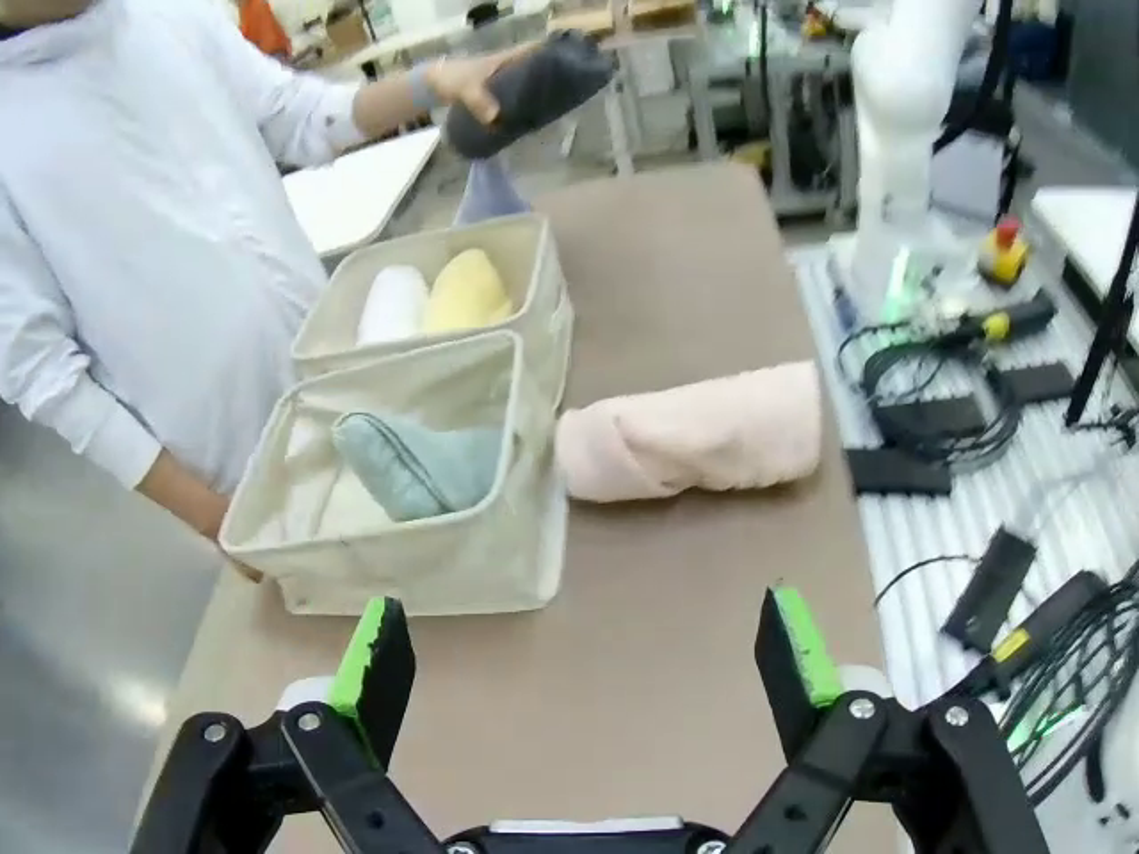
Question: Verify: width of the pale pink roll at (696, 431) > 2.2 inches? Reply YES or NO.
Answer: YES

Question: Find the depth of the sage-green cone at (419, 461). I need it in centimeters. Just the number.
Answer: 48.2

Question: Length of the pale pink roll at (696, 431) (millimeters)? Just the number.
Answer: 238

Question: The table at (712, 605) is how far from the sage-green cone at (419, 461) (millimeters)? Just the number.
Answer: 263

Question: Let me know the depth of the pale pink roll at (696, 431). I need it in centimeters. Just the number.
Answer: 53.5

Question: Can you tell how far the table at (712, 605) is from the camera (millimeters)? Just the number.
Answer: 508

